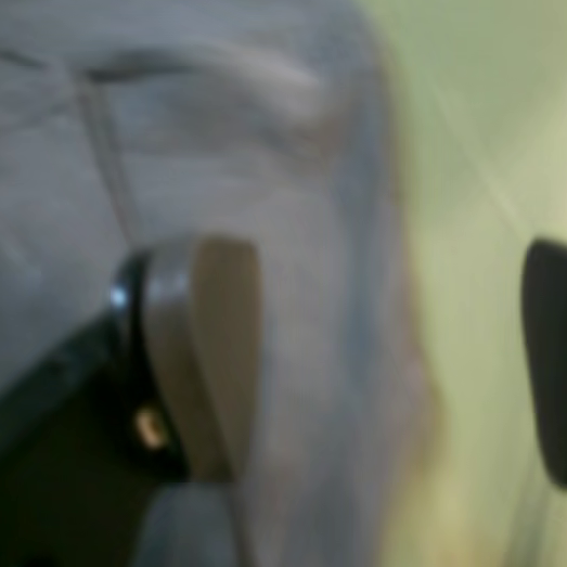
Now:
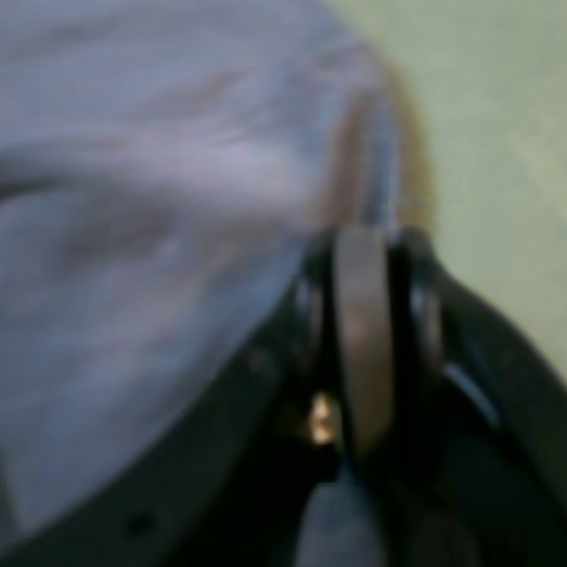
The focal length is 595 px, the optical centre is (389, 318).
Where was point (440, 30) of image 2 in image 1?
out of view
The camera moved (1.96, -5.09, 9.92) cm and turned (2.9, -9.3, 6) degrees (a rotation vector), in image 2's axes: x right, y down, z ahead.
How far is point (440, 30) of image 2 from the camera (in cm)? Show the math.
In image 1: out of view, so can't triangulate
Depth ≈ 13.4 cm
